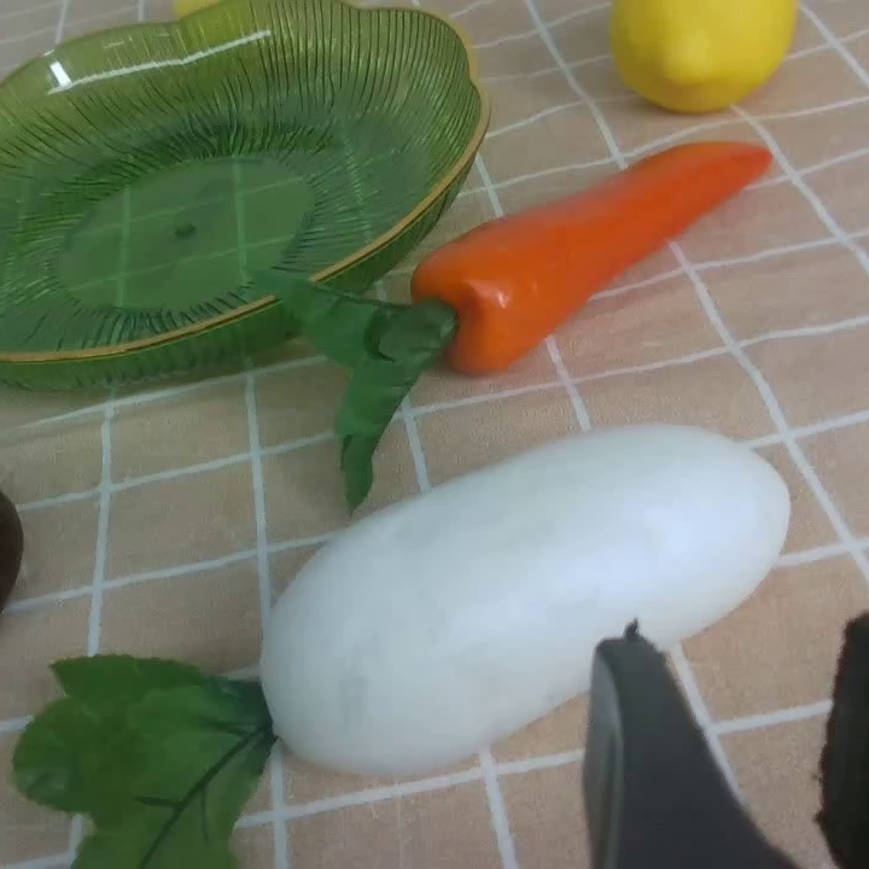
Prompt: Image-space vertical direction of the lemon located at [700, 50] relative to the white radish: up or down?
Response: Up.

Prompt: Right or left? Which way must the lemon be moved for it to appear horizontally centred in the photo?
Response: Left.

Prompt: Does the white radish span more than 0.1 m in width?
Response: No.

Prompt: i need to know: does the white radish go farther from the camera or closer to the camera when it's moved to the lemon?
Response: Farther.

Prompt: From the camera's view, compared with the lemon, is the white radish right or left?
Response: Left.

